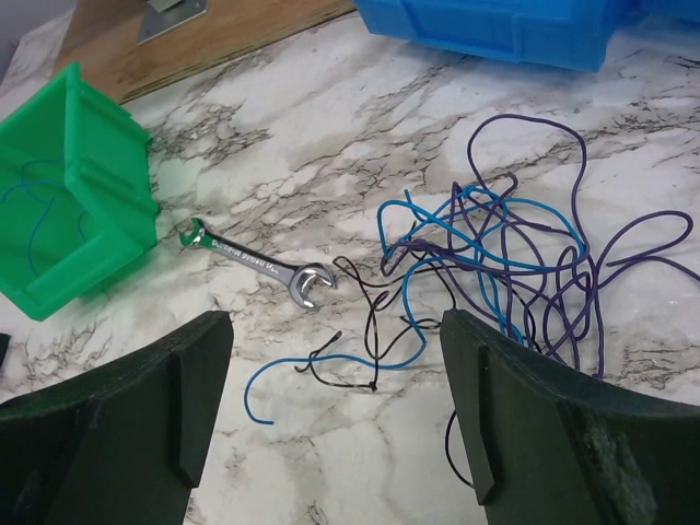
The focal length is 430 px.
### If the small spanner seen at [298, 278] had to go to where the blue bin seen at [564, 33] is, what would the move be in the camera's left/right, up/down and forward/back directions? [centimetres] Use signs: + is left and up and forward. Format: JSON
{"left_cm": -13.5, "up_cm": 11.8, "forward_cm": -7.4}

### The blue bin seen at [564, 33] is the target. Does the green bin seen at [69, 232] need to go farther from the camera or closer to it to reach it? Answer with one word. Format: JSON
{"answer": "closer"}

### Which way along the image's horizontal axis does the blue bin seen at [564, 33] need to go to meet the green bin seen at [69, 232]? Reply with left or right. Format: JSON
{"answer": "left"}

